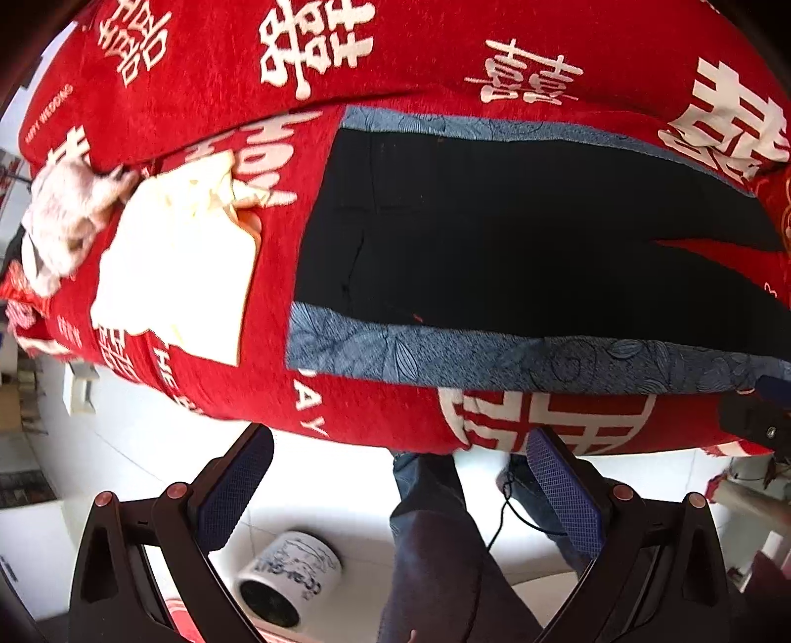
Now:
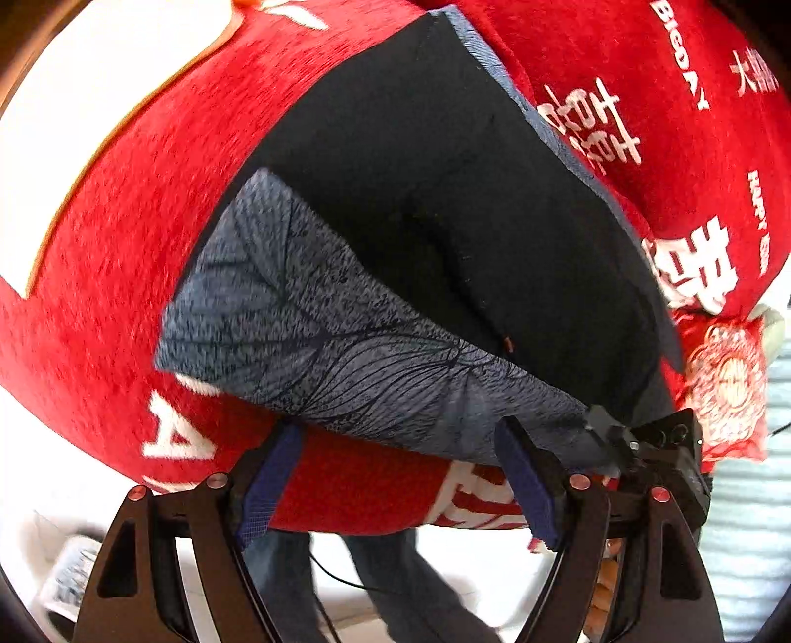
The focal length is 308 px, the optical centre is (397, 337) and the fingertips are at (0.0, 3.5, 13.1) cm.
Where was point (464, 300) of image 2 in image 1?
[384, 306]
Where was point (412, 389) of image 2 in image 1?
[371, 353]
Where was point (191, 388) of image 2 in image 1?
[306, 374]
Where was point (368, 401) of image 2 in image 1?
[354, 362]
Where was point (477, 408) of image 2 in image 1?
[404, 354]
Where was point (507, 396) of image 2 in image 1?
[420, 345]
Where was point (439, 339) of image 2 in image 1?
[376, 329]
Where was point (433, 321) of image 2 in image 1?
[372, 321]
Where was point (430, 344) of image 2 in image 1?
[373, 332]
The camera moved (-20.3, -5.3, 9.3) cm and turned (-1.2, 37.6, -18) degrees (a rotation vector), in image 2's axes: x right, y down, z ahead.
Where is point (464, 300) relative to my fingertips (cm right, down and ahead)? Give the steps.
In image 1: (384, 306)
Lens distortion: small
With the camera's turn undone = (384, 306) rotated by (1.2, -37.6, 18) degrees = (160, 248)
Disparity in x = 160 - 464 = -304 px
Pixels from centre = 160 - 397 = -237 px
Depth = (focal length · move right - pixels from centre · move ahead) / disparity = (308 · (-20.3) - (-237) · 9.3) / (-304) = (-6252.4 - (-2204.1)) / (-304) = -4048.3 / (-304) = 13.3 cm
Right of the camera = (x - centre x) · depth / focal length = (464 - 397) · 13.3 / 308 = 2.9 cm
Down from the camera = (y - centre y) · depth / focal length = (300 - 337) · 13.3 / 308 = -1.6 cm
Offset = (right, down, depth) - fingertips = (2.9, -1.6, 13.3) - (0.0, 3.5, 13.1) = (2.9, -5.1, 0.2) cm
Would the fingertips close on that exact spot? no
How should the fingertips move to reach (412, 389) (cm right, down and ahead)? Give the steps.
In image 1: (371, 353)
Lens distortion: small
With the camera's turn undone = (371, 353) rotated by (1.2, -37.6, 18) degrees = (116, 299)
Disparity in x = 116 - 412 = -296 px
Pixels from centre = 116 - 397 = -281 px
Depth = (focal length · move right - pixels from centre · move ahead) / disparity = (308 · (-20.3) - (-281) · 9.3) / (-296) = (-6252.4 - (-2613.3)) / (-296) = -3639.1 / (-296) = 12.3 cm
Right of the camera = (x - centre x) · depth / focal length = (412 - 397) · 12.3 / 308 = 0.6 cm
Down from the camera = (y - centre y) · depth / focal length = (389 - 337) · 12.3 / 308 = 2.1 cm
Offset = (right, down, depth) - fingertips = (0.6, 2.1, 12.3) - (0.0, 3.5, 13.1) = (0.6, -1.4, -0.8) cm
Would the fingertips close on that exact spot? maybe
